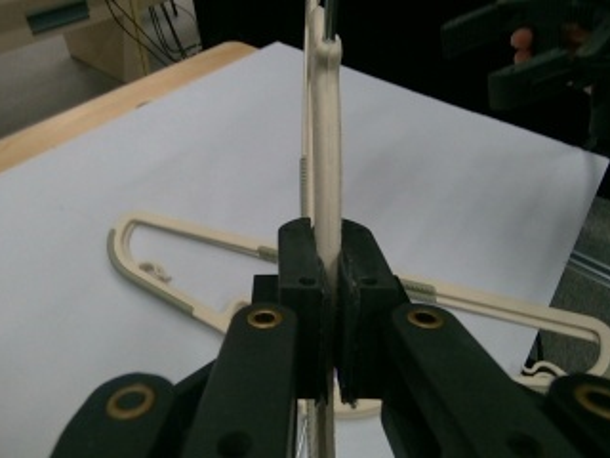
Distance (the surface at x=536, y=58, the surface at x=542, y=317) - 20 centimetres.
Distance (the surface at x=365, y=142, the surface at x=86, y=365) - 37 centimetres.
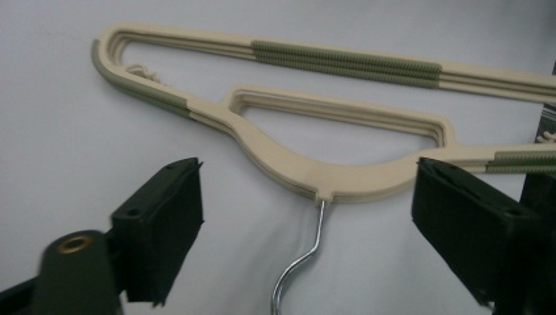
Distance (the surface at x=83, y=120, the surface at x=370, y=235) - 22 centimetres.
Distance (the surface at x=455, y=211, the surface at x=353, y=189) - 9 centimetres.
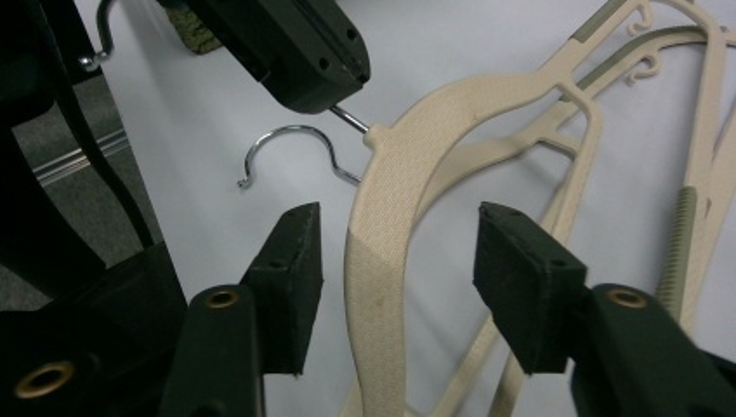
Distance (the surface at x=417, y=193, the surface at x=582, y=202) - 10 centimetres.
Distance (the surface at x=308, y=264, the surface at x=509, y=79) - 10 centimetres.
